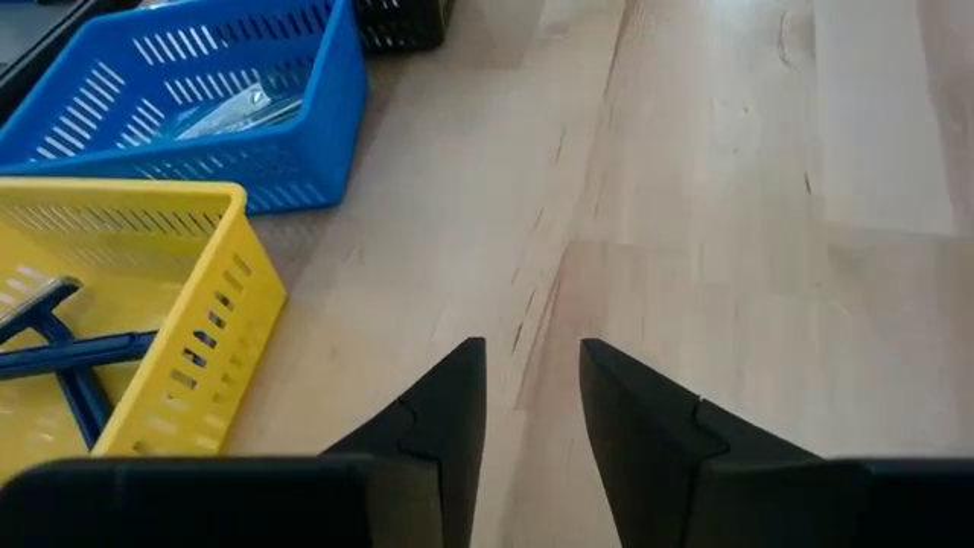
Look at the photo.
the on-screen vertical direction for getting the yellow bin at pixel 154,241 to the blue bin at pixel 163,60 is up
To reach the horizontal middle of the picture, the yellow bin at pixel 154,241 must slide right.
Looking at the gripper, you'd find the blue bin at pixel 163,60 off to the left in this shot.
